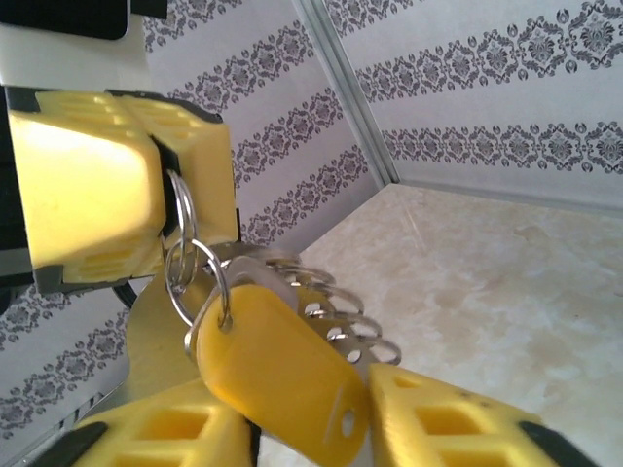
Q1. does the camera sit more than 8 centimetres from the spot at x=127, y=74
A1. Yep.

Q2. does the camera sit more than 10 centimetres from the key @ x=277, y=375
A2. Nope.

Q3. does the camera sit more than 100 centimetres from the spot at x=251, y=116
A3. Nope.

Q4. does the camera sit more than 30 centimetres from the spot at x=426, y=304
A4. Yep.

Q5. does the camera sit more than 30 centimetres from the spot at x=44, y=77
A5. Nope.

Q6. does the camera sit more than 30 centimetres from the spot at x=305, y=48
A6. Yep.

